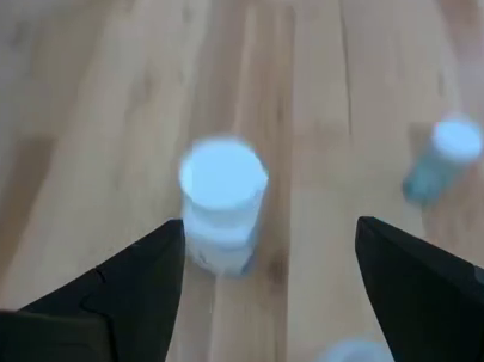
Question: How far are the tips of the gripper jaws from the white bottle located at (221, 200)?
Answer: 6.6 cm

